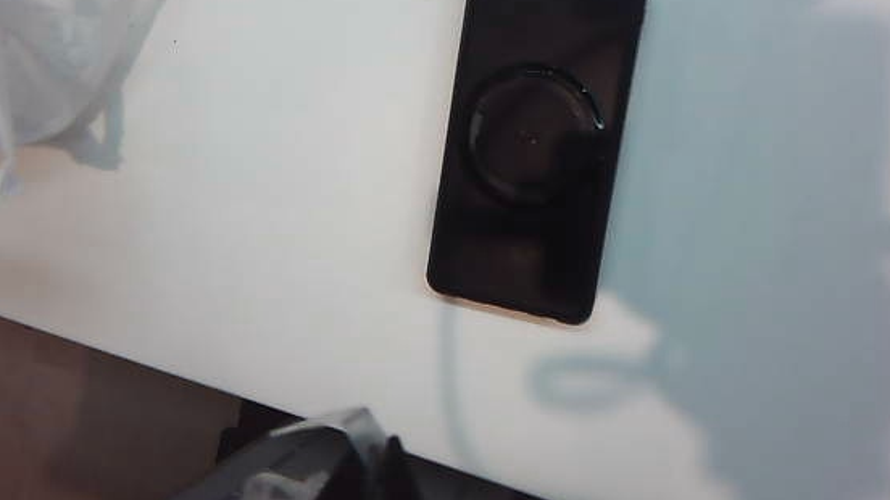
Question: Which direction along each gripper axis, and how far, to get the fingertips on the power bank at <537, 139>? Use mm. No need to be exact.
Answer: 41 mm right, 62 mm down, 194 mm forward.

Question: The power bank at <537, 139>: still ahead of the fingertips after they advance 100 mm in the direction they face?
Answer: Yes.

